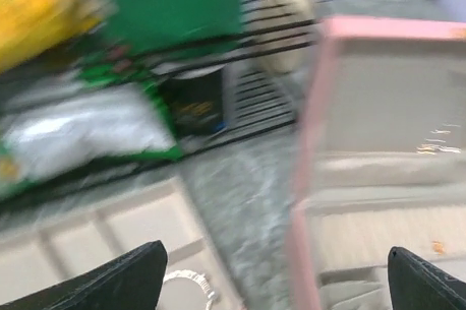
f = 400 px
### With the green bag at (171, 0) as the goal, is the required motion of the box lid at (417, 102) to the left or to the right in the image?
Left.

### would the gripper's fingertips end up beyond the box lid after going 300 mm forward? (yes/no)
Yes.

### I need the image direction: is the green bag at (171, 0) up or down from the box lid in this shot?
Up.

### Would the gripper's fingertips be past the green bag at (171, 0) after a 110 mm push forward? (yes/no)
No.

